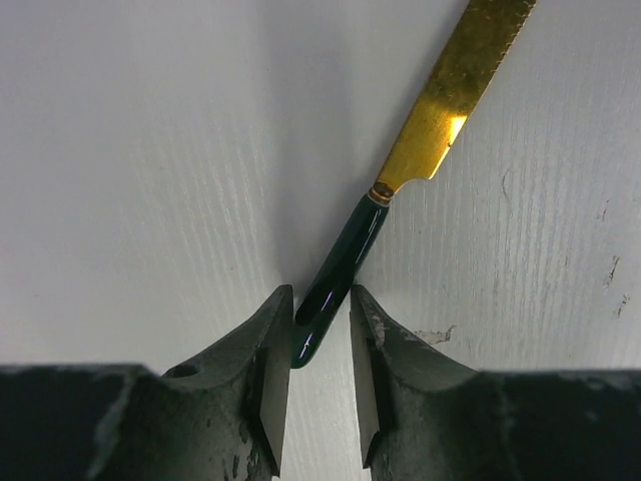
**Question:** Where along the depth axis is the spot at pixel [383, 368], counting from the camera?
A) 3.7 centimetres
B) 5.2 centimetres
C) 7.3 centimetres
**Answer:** C

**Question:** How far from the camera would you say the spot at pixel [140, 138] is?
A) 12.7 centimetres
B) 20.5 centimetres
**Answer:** A

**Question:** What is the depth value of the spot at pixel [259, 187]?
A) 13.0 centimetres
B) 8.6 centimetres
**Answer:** A

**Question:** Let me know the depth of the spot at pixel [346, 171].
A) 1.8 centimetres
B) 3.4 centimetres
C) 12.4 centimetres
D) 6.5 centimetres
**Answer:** C

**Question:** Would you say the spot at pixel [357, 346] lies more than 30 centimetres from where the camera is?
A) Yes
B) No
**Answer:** B

